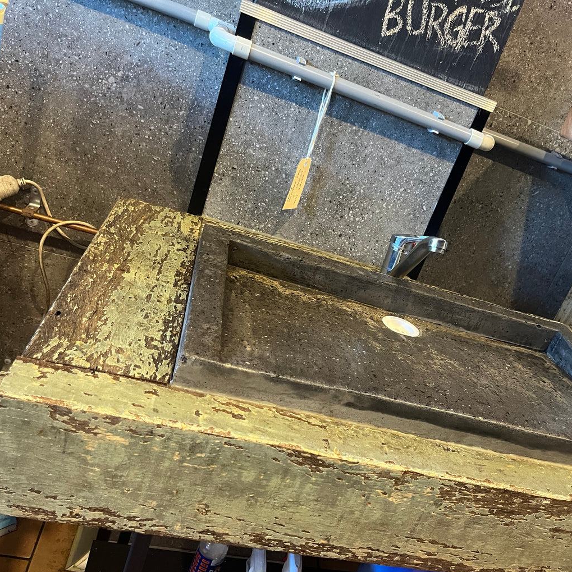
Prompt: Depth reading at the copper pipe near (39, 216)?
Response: Maybe 1.34 meters.

